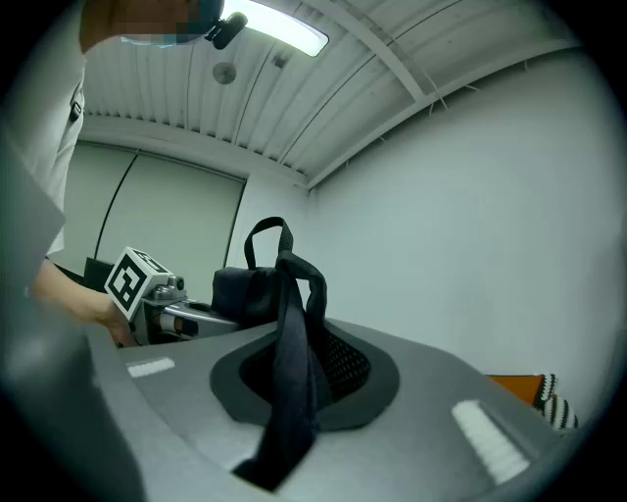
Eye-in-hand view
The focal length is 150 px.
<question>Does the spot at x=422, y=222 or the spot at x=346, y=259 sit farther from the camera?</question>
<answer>The spot at x=346, y=259.</answer>
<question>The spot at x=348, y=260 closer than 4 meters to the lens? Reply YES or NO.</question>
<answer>YES.</answer>
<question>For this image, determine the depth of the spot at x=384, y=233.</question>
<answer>1.42 meters.</answer>
